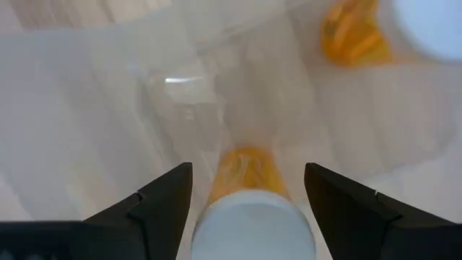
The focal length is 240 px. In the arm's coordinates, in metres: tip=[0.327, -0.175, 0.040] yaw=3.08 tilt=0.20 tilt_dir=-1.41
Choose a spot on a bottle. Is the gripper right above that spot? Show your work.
Bottle: pixel (252, 209)
Where the gripper would land: (252, 172)
Gap right in the image ≈ -0.001 m
Gap up in the image ≈ -0.004 m
Image right, in the arm's axes = (cos(yaw), sin(yaw)) = (cos(3.08), sin(3.08)) = (-0.998, 0.062)
Image up, in the arm's axes = (-sin(yaw), cos(yaw)) = (-0.062, -0.998)
Move = gap right × image right + gap up × image up = -0.001 × (-0.998, 0.062) + (-0.004) × (-0.062, -0.998) = (0.001, 0.004) m
Target = tip + move = (0.327, -0.175) + (0.001, 0.004) = (0.328, -0.171) m
Distance to move = √(0.001² + 0.004²) = 0.004 m
Lined up (within 0.02 m)? 0.004 < 0.02, so yes
